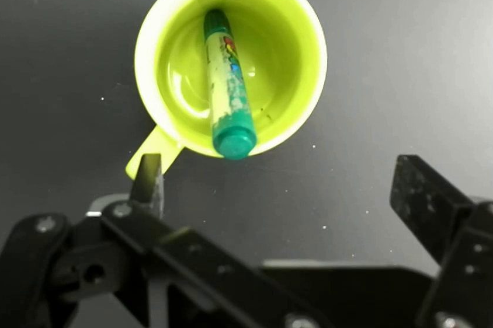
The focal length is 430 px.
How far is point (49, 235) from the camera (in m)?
0.10
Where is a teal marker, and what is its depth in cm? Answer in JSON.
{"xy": [228, 83], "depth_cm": 20.2}
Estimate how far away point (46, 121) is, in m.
0.29
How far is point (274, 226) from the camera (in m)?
0.29
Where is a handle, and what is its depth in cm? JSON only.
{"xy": [156, 142], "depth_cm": 20.6}
